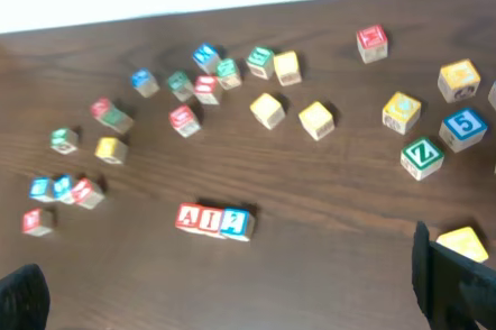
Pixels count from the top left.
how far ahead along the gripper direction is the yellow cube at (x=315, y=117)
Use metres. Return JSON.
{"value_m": 0.350}
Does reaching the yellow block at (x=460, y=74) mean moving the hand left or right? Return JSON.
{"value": "right"}
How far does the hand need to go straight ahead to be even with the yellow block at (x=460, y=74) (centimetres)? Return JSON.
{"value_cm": 32.9}
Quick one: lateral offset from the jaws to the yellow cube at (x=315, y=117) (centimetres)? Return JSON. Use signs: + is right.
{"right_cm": 11.6}
